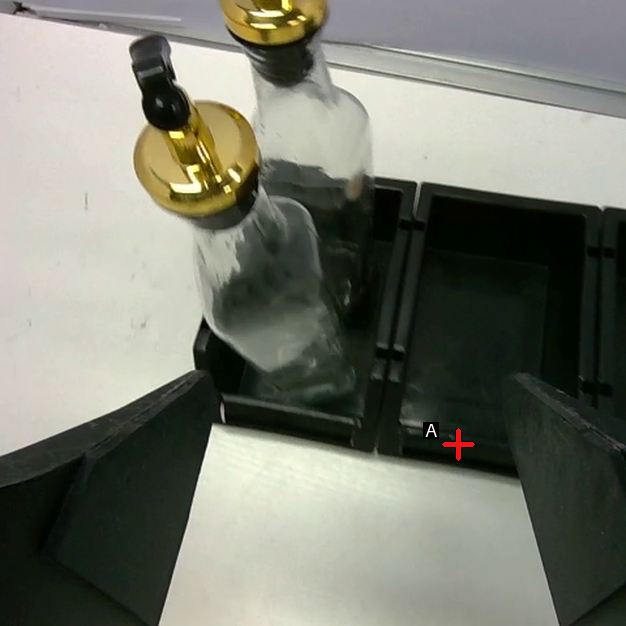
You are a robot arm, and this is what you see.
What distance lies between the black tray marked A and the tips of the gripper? The black tray marked A is 0.199 m away.
